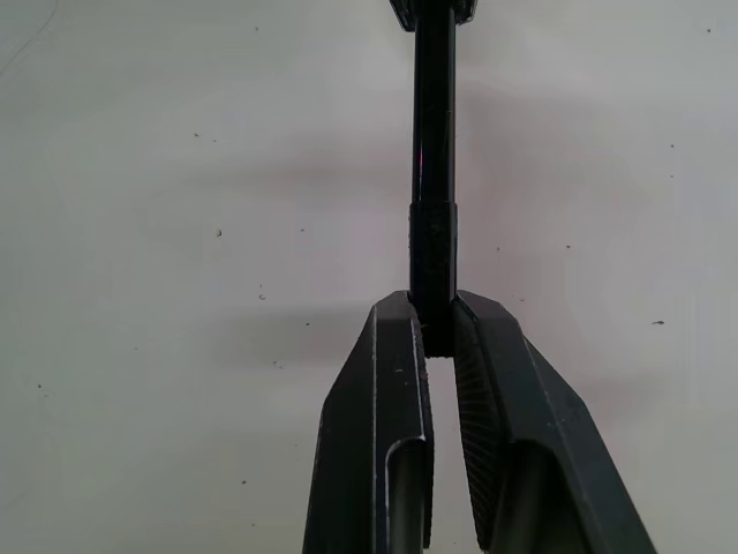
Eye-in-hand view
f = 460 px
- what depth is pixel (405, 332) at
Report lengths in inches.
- 3.1 inches
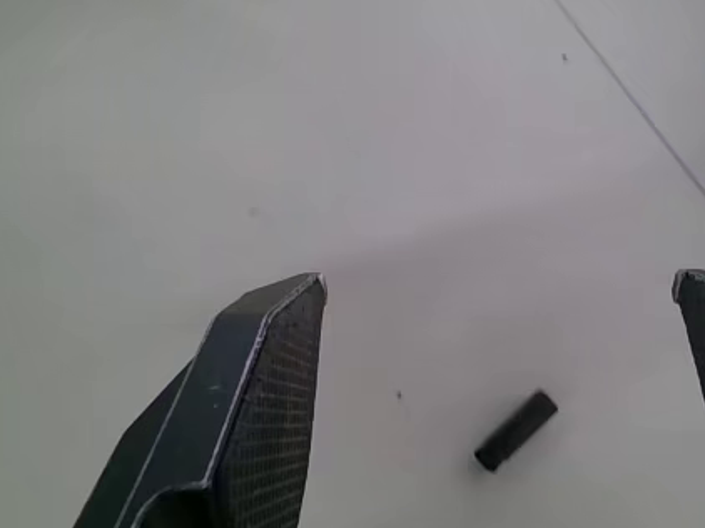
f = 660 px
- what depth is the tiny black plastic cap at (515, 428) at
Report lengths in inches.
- 7.4 inches
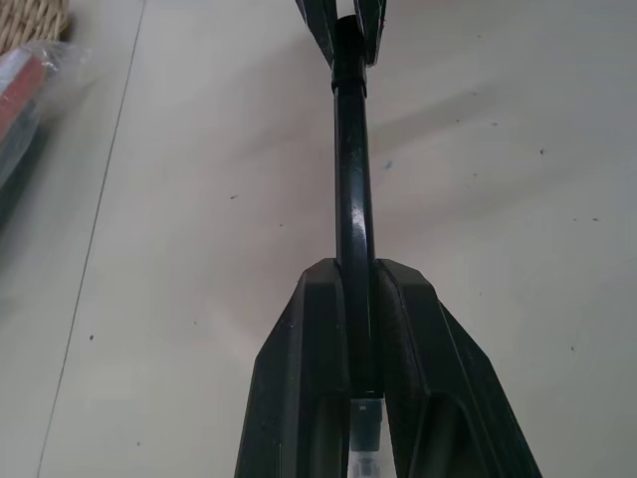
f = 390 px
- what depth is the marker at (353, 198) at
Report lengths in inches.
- 3.9 inches
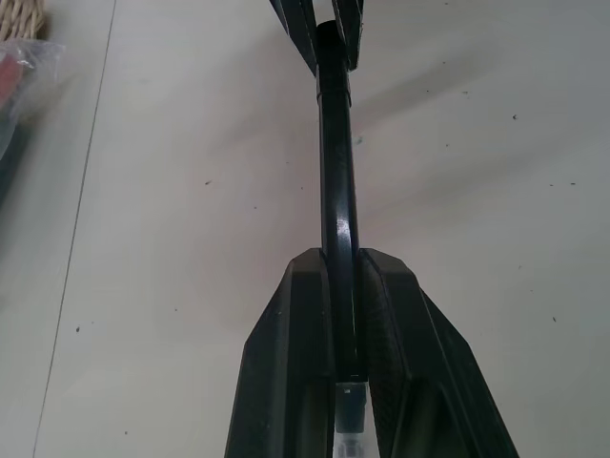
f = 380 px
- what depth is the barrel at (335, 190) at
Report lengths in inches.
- 4.0 inches
